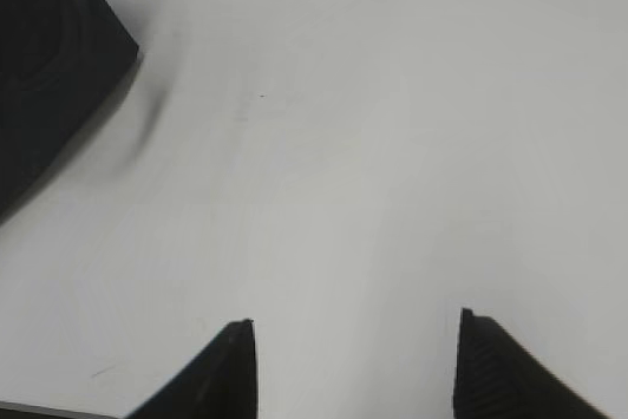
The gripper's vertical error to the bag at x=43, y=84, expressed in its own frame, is 7 millimeters up.
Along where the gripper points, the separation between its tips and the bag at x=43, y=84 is 297 millimeters.
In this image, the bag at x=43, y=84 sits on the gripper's left.
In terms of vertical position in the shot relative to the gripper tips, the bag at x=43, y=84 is further up.
